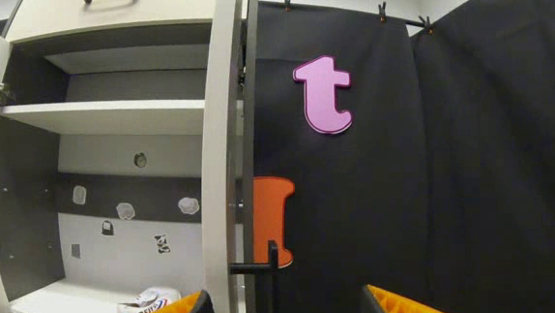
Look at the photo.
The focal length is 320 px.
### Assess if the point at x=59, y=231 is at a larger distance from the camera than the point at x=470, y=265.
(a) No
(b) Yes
(a)

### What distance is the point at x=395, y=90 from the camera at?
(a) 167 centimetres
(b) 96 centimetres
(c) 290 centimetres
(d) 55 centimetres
(b)

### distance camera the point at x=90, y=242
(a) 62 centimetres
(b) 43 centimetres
(a)

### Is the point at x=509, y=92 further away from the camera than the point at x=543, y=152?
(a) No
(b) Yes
(b)

